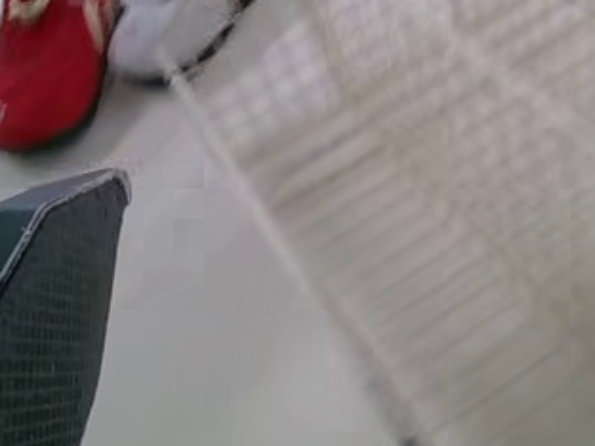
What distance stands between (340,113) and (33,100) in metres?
0.18

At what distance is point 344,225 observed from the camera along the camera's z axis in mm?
352

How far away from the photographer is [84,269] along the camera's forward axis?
88 mm

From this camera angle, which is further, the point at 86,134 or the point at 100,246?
the point at 86,134

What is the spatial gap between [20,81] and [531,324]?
0.32 meters

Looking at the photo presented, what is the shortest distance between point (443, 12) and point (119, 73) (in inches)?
8.26

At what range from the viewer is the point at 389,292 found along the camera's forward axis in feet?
1.05

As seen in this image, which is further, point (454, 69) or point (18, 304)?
point (454, 69)

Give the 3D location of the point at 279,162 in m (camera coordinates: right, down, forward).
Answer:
(-0.010, -0.032, 0.389)

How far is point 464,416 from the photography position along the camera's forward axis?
27.8cm

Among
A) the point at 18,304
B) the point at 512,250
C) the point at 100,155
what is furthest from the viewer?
the point at 100,155

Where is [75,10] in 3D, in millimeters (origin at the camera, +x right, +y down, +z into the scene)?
(-138, -132, 459)

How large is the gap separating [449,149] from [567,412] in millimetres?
140

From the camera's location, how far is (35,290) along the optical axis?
7.4 cm

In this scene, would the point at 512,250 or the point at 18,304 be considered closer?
the point at 18,304

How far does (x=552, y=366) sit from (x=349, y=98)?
18.6cm

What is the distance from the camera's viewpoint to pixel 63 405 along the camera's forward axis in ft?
0.26

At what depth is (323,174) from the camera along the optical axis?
1.233ft

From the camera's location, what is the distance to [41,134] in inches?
17.55

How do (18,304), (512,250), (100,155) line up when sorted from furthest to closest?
(100,155) → (512,250) → (18,304)

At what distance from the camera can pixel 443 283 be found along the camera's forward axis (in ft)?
1.04

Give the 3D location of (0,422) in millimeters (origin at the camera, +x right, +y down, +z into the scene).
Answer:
(-26, 17, 67)

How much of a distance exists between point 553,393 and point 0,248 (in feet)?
0.79
